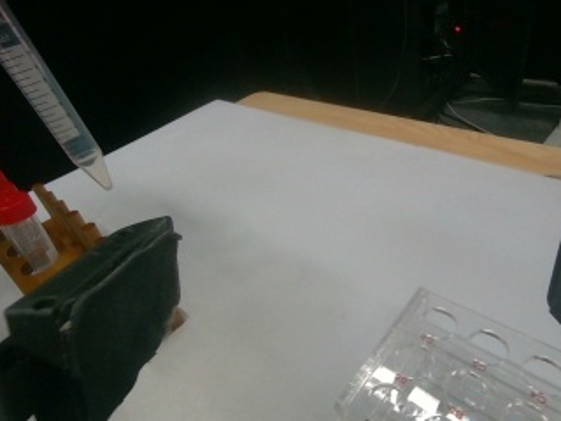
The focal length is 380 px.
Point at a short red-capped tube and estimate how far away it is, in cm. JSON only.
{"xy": [11, 209], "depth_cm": 21.7}
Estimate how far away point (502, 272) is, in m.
0.29
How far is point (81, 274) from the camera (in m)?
0.06
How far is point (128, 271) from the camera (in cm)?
6.9
